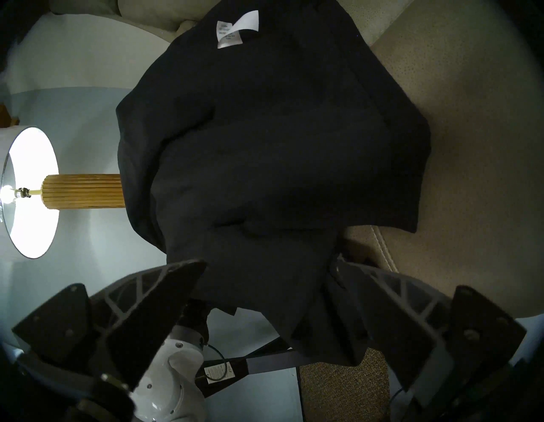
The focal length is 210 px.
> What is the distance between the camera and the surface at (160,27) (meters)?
0.411
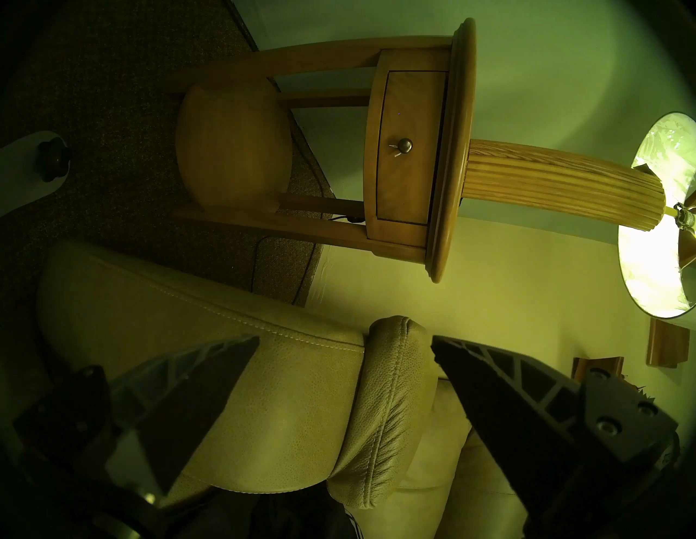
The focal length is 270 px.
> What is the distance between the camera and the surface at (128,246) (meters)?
0.517
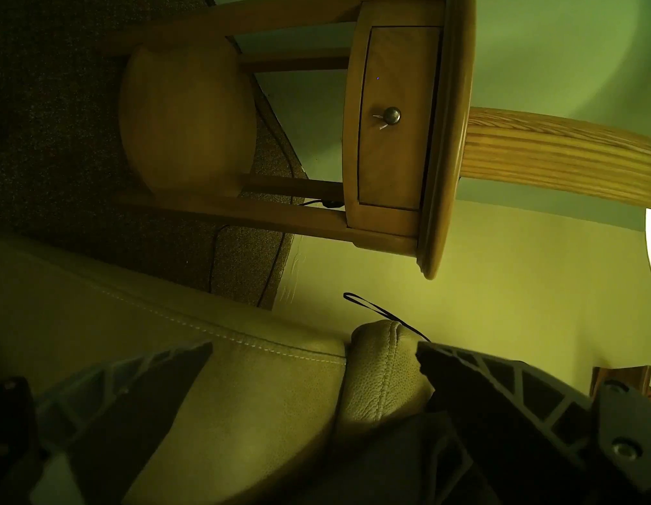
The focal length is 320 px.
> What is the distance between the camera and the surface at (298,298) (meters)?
1.385
